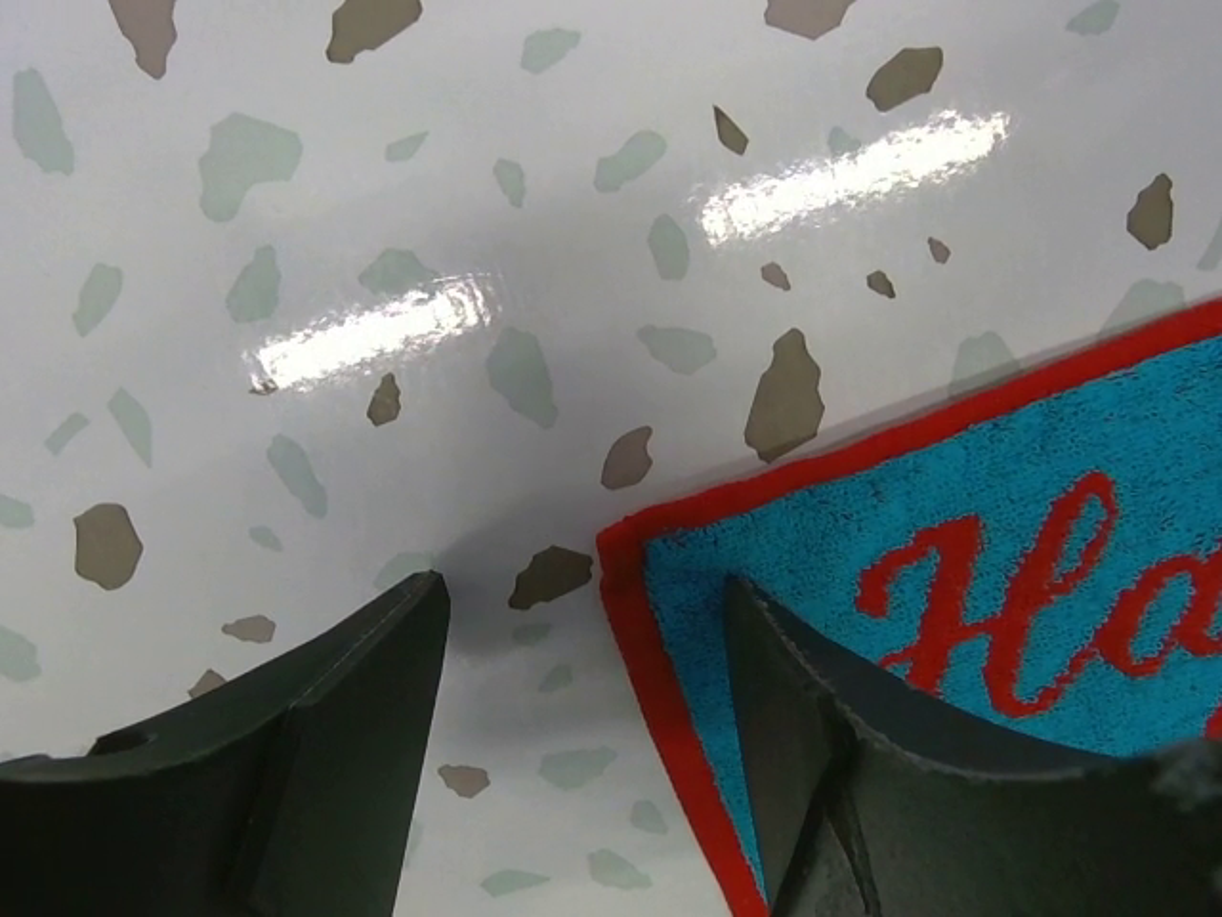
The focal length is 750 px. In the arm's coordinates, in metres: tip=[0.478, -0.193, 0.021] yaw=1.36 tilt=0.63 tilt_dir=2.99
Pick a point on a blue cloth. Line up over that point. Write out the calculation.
Blue cloth: pixel (1142, 425)
Where the gripper would land: (583, 581)
Gap right in the picture ≈ 0.107 m
Gap up in the picture ≈ 0.033 m
Picture right, in the arm's axes = (cos(yaw), sin(yaw)) = (cos(1.36), sin(1.36)) = (0.209, 0.978)
Picture up, in the arm's axes = (-sin(yaw), cos(yaw)) = (-0.978, 0.209)
Move = gap right × picture right + gap up × picture up = 0.107 × (0.209, 0.978) + 0.033 × (-0.978, 0.209) = (-0.010, 0.112) m
New position = tip + move = (0.478, -0.193) + (-0.010, 0.112) = (0.468, -0.081) m
Length of the move = √((-0.010)² + 0.112²) = 0.112 m
Lined up before the move (within 0.02 m)? 0.112 ≥ 0.02, so no
